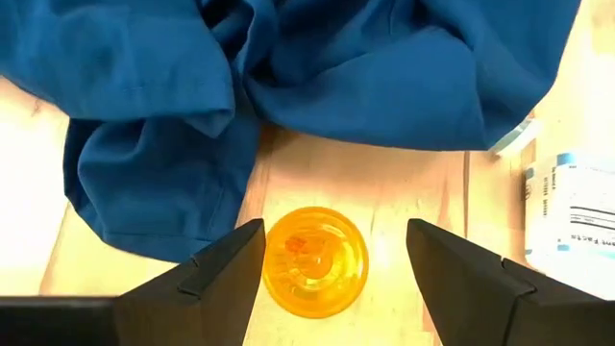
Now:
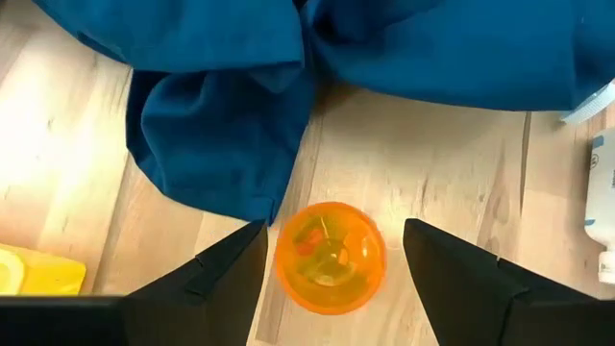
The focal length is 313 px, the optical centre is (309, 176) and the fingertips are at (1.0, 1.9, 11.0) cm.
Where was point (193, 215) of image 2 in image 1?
[135, 262]
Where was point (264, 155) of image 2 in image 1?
[209, 198]
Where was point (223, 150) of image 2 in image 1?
[166, 195]
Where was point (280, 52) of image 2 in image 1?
[211, 100]
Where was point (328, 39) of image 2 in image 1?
[265, 85]
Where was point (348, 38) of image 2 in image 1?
[285, 84]
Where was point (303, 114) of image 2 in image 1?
[248, 157]
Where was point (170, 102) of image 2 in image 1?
[108, 149]
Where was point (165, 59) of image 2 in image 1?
[99, 107]
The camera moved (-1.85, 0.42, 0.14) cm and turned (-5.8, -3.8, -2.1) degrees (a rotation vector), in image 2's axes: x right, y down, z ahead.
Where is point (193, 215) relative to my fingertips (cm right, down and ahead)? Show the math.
Match in image 1: (135, 262)
Lens distortion: small
Corrected for the turn = (135, 262) rotated by (5.8, 3.8, 2.1) degrees = (162, 221)
Shift in x = 162 − 193 = -31 px
Pixels from centre = 162 − 309 = -147 px
Depth = (focal length × move right − pixels from centre × move ahead) ÷ shift = (313 × (-1.85) − (-147) × 0.14) ÷ (-31) = (-579.05 − (-20.58)) ÷ (-31) = -558.47 ÷ (-31) = 18.0 cm
Right of the camera = (x − centre x) × depth ÷ focal length = (193 − 309) × 18.0 ÷ 313 = -6.7 cm
Down from the camera = (y − centre y) × depth ÷ focal length = (215 − 176) × 18.0 ÷ 313 = 2.2 cm
Offset = (right, down, depth) − fingertips = (-6.7, 2.2, 18.0) − (1.0, 1.9, 11.0) = (-7.7, 0.3, 7.0) cm
Would closing now pinch that exact spot? no
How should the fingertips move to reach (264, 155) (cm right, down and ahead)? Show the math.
Match in image 1: (209, 198)
Lens distortion: small
Corrected for the turn = (209, 198) rotated by (5.8, 3.8, 2.1) degrees = (231, 163)
Shift in x = 231 − 264 = -33 px
Pixels from centre = 231 − 309 = -78 px
Depth = (focal length × move right − pixels from centre × move ahead) ÷ shift = (313 × (-1.85) − (-78) × 0.14) ÷ (-33) = (-579.05 − (-10.92)) ÷ (-33) = -568.13 ÷ (-33) = 17.2 cm
Right of the camera = (x − centre x) × depth ÷ focal length = (264 − 309) × 17.2 ÷ 313 = -2.5 cm
Down from the camera = (y − centre y) × depth ÷ focal length = (155 − 176) × 17.2 ÷ 313 = -1.2 cm
Offset = (right, down, depth) − fingertips = (-2.5, -1.2, 17.2) − (1.0, 1.9, 11.0) = (-3.5, -3.1, 6.2) cm
Would closing now pinch that exact spot? no
